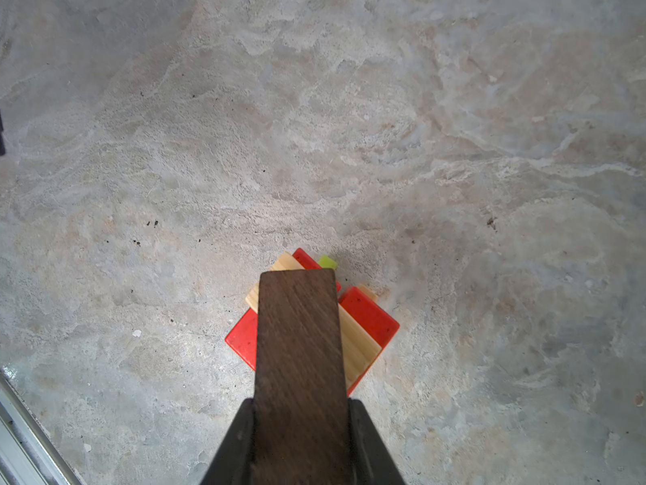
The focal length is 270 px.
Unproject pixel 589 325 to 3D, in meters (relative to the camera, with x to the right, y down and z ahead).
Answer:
(0.226, 0.067, 0.247)

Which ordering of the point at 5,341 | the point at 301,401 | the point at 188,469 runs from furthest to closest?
the point at 5,341 → the point at 188,469 → the point at 301,401

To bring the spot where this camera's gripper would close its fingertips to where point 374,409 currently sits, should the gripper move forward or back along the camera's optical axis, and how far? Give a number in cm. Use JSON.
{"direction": "forward", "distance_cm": 14.7}

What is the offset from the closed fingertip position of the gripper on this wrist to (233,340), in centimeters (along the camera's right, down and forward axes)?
(-3.8, -1.0, 4.3)

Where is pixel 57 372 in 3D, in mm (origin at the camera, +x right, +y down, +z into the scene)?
(-266, 121, 245)

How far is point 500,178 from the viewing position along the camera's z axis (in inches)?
10.57

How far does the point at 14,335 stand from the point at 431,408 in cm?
41.5

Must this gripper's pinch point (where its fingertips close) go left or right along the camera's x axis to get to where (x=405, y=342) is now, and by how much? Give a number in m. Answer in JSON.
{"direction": "right", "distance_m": 0.081}

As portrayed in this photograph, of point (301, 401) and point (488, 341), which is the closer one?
point (301, 401)

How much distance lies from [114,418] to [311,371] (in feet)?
0.907

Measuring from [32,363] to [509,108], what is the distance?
52.3cm

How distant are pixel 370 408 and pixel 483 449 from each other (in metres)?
0.099

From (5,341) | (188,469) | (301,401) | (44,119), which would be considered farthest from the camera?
(44,119)

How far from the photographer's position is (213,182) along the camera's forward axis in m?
0.272

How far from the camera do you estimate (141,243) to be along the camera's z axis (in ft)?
0.865

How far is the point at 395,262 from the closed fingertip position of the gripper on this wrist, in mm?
186

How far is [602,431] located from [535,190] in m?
0.195

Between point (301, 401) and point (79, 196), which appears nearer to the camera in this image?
point (301, 401)

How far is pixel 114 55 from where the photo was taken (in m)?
0.297

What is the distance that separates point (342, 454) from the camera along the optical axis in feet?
0.244

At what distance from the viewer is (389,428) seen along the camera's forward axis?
235 millimetres

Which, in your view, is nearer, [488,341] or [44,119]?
[488,341]

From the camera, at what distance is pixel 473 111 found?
27.9 cm

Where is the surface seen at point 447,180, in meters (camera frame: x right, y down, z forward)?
(0.115, -0.052, 0.269)

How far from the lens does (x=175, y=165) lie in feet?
0.904

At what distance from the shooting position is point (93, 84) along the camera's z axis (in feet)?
0.958

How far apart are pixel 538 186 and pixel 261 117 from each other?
0.884 feet
